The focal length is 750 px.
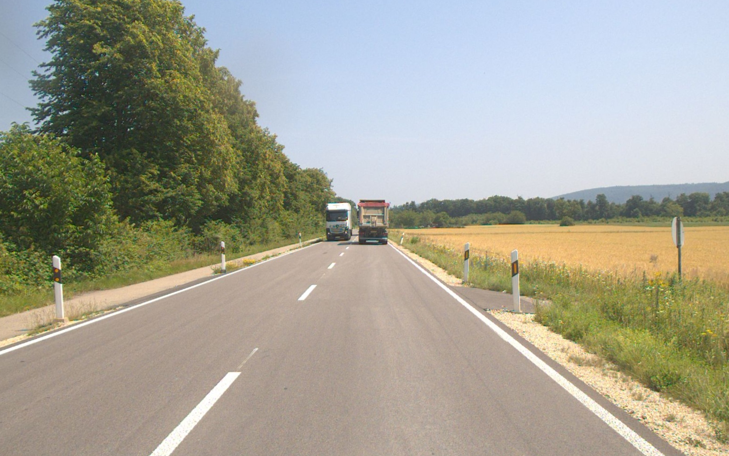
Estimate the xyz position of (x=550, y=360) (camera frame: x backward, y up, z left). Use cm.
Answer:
(-870, -147, -217)

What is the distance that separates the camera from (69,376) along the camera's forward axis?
324 inches

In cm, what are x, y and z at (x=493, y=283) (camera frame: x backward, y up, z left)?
(-2004, -142, -345)

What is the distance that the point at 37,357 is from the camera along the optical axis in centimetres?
962

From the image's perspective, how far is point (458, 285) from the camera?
19.7 meters

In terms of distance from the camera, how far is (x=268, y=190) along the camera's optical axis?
2748 inches

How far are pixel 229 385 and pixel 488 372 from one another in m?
2.71

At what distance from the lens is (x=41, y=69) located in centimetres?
4273

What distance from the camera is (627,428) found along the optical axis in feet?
19.0

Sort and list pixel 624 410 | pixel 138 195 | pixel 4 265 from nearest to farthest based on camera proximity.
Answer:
1. pixel 624 410
2. pixel 4 265
3. pixel 138 195

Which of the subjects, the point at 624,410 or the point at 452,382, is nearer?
the point at 624,410

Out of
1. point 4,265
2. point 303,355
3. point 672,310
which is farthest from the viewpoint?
point 4,265

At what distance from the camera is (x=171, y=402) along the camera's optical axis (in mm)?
6648

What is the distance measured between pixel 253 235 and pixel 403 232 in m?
12.8

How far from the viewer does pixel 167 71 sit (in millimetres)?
44180

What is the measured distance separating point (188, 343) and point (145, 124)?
34.9 metres

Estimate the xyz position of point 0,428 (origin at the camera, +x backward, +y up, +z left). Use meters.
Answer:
(-6.12, -1.53, 2.91)

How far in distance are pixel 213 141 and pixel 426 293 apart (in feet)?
105

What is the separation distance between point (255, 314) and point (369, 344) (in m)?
4.16

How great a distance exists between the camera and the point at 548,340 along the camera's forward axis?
10.7 metres

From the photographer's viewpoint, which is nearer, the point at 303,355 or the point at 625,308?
the point at 303,355

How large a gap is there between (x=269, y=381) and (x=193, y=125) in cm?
4194

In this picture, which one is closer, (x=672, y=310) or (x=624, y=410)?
(x=624, y=410)
